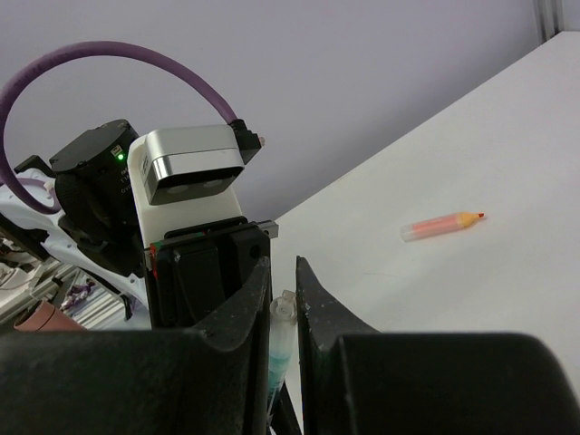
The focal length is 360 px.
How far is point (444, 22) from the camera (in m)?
0.656
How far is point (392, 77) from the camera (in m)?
0.686
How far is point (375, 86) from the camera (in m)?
0.688
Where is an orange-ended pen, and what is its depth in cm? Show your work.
Pixel: (458, 221)
Edge pixels: (400, 234), (483, 215)
Size in the image = √((483 − 400)² + (234 − 215)²) = 85 px
True size ≈ 10.4 cm
Depth = focal length × true size ÷ size in the image = 360 × 10.4 ÷ 85 = 44.0 cm
